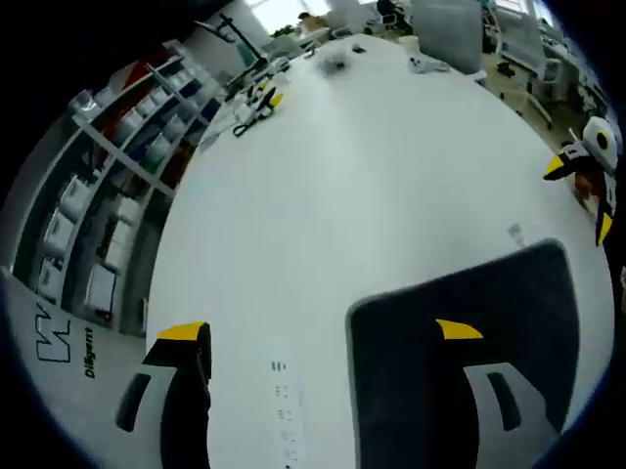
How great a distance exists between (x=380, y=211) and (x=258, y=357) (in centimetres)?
29.7

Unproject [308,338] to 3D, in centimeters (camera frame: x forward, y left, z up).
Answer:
(26.2, 1.1, -14.5)

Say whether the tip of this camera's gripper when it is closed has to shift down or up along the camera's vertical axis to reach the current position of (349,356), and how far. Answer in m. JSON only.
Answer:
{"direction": "down", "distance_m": 0.098}

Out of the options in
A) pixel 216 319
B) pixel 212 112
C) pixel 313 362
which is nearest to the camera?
pixel 313 362

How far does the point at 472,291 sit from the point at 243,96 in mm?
1092

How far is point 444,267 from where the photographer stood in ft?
0.72

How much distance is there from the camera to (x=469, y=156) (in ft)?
0.85

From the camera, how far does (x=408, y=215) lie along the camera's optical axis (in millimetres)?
274

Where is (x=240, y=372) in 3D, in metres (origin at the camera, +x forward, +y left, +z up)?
(0.279, 0.130, -0.237)

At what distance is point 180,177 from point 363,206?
109.01 inches

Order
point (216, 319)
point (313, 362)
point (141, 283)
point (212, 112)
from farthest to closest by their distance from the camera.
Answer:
point (212, 112), point (141, 283), point (216, 319), point (313, 362)

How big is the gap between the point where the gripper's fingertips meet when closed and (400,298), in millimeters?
142

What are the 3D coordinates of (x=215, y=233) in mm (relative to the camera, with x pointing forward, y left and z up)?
(473, 250, 3)

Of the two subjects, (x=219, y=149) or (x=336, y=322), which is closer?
(x=336, y=322)

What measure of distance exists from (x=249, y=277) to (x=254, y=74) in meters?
1.32

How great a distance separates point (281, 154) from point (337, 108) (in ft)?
0.65

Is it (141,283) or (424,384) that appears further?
(141,283)

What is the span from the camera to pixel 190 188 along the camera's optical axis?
712mm

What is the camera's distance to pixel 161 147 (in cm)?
186.2

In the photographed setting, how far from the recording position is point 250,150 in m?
0.58

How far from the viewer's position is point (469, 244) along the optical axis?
0.21 meters

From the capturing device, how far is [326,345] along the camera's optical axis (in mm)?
247

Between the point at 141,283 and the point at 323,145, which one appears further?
the point at 141,283

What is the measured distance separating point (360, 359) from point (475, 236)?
21.3cm

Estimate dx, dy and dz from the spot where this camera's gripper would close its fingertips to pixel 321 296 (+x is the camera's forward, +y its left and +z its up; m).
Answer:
(0.158, -0.009, -0.037)

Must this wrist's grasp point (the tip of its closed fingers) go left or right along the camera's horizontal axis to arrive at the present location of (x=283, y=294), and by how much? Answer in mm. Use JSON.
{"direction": "left", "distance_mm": 49}

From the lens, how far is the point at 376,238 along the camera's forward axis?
0.28m
